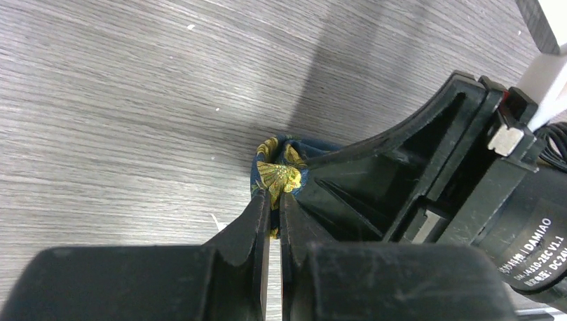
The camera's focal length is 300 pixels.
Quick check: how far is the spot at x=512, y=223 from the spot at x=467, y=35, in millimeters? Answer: Approx. 170 mm
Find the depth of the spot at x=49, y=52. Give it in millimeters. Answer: Approx. 136 mm
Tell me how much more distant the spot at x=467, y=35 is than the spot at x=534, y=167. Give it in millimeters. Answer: Approx. 130 mm
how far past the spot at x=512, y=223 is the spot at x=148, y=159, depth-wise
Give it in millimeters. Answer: Approx. 53 mm
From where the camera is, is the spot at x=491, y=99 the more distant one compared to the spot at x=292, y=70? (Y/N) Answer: N
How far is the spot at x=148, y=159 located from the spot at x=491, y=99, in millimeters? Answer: Approx. 164 mm
